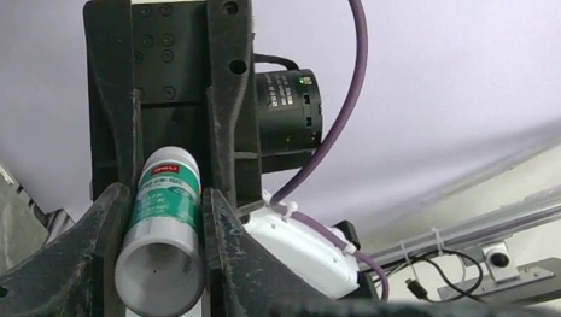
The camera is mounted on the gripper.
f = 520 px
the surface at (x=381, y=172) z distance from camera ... 906 millimeters
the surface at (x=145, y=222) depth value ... 111 millimeters
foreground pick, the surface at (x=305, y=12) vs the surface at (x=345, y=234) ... the surface at (x=345, y=234)
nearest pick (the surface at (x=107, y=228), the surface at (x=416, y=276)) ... the surface at (x=107, y=228)
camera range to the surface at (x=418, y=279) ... 855 millimeters
